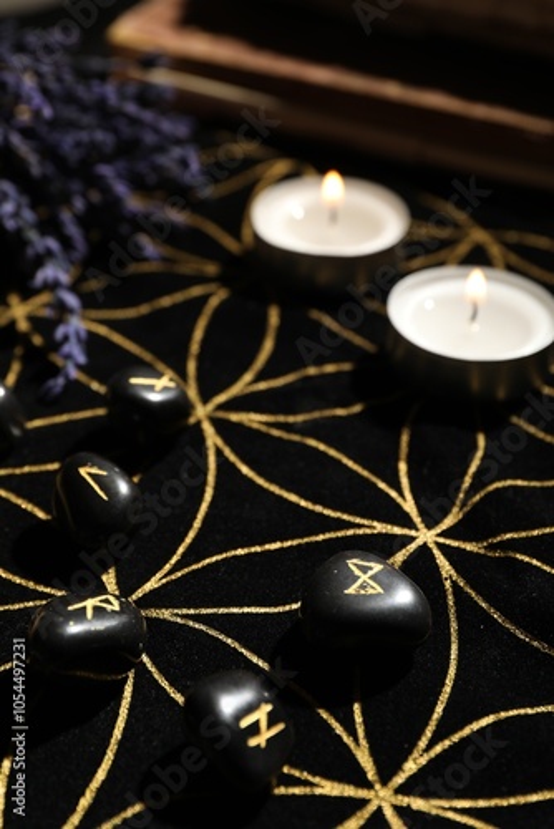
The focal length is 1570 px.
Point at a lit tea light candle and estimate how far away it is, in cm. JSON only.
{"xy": [325, 231], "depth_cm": 39.1}
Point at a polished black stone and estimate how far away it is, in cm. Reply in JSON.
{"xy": [364, 604], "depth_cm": 28.4}
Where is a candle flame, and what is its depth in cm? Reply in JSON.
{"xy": [475, 292], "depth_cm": 34.9}
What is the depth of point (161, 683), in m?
0.289
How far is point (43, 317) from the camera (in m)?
0.375
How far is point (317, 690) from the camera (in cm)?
28.8
